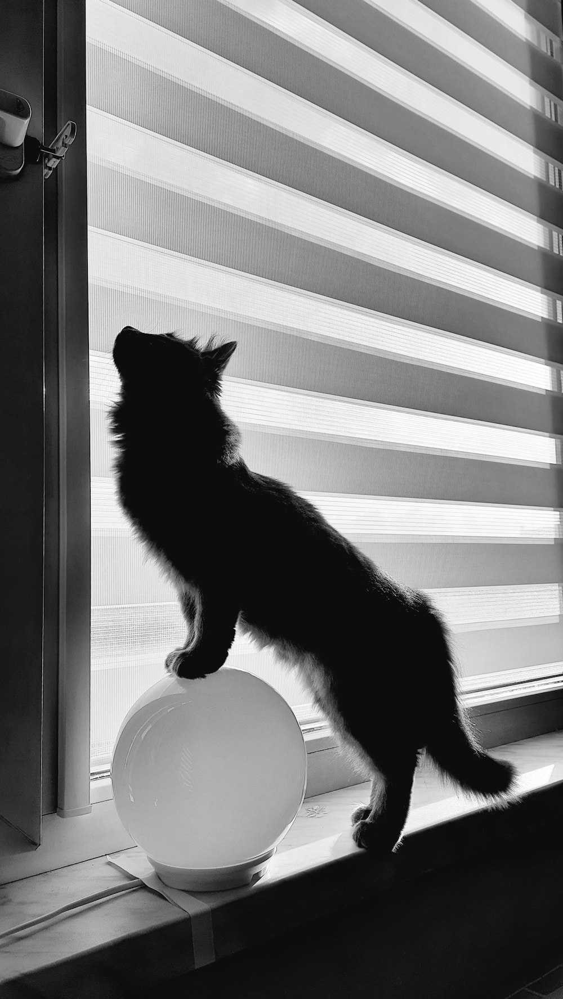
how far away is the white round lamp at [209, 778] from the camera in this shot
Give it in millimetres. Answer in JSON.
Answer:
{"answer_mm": 761}
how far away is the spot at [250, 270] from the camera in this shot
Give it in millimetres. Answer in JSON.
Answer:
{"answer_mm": 1135}
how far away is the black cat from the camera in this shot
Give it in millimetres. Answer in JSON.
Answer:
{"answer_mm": 879}
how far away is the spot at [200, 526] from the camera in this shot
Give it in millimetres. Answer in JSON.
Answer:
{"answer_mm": 832}
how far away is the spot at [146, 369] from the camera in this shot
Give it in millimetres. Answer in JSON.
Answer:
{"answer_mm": 845}
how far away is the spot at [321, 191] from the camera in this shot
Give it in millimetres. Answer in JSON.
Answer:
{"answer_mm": 1232}
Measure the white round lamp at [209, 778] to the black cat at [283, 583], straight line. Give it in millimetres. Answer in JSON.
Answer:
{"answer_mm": 215}
